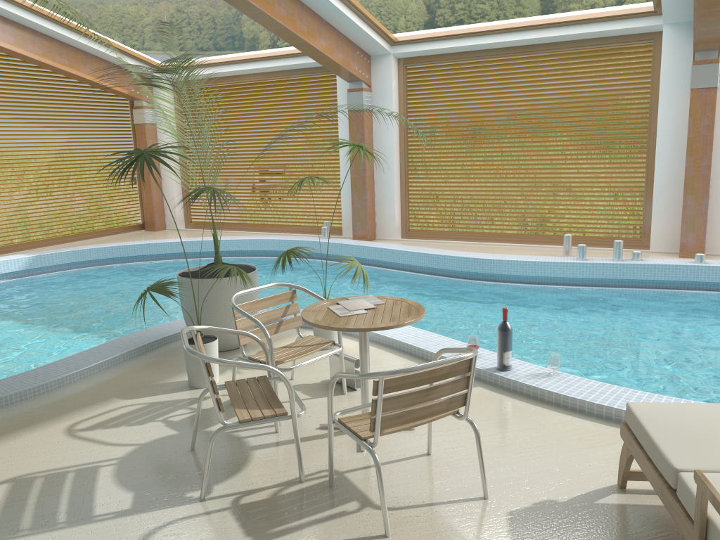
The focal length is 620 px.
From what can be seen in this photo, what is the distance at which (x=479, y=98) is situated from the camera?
10016mm

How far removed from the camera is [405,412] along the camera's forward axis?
273 centimetres

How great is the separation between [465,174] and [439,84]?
1.54 meters

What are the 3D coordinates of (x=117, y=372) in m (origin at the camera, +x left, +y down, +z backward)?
(1.85, 0.78, -4.75)

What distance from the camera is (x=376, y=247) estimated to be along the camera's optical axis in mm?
9624

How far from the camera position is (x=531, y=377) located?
4149mm

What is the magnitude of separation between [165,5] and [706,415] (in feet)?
58.1

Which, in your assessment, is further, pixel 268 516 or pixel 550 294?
pixel 550 294

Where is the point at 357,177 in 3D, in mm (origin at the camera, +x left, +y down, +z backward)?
(41, -1554, -10479)

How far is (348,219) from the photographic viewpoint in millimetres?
11064

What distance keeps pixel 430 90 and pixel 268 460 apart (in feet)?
27.3

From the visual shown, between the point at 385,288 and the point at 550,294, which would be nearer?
the point at 550,294

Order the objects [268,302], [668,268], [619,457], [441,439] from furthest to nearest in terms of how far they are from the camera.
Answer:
[668,268]
[268,302]
[441,439]
[619,457]

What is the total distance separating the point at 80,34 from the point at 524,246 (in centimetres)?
829

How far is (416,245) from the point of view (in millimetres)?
10092

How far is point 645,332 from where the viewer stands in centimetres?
611

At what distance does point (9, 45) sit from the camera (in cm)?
1000

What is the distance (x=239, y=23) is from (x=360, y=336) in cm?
1599

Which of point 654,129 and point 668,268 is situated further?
point 654,129

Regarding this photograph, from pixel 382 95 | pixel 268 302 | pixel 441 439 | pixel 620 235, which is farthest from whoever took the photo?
pixel 620 235

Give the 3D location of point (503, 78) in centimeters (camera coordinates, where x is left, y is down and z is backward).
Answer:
(-224, -300, -977)

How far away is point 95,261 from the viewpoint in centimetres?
1066

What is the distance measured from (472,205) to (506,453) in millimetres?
14909
